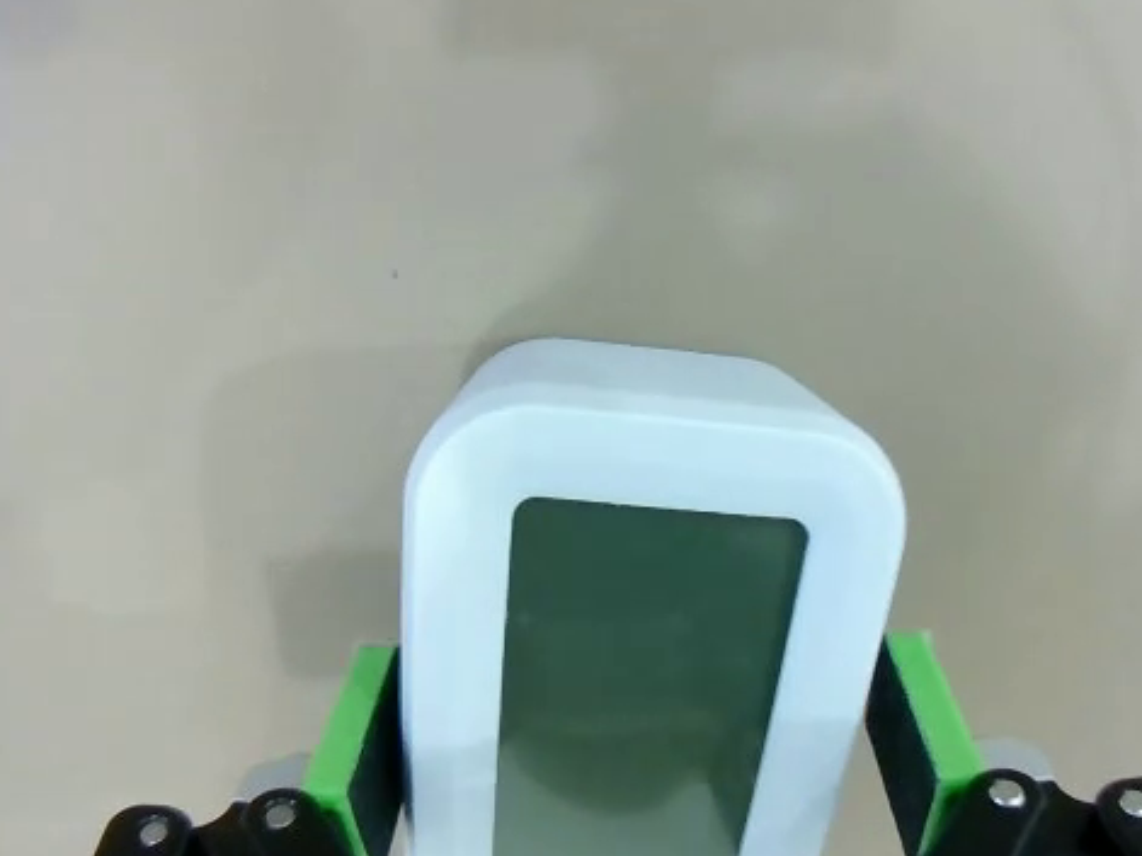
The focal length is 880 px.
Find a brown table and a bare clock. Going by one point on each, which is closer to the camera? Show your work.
Brown table: pixel (149, 178), depth: about 14.5 cm
Bare clock: pixel (655, 638), depth: about 10.9 cm
Compare the depths: 10.9 < 14.5
Closer to the camera: bare clock
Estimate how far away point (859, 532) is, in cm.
10.6
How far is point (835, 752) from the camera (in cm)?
11.5
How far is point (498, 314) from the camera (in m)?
0.155
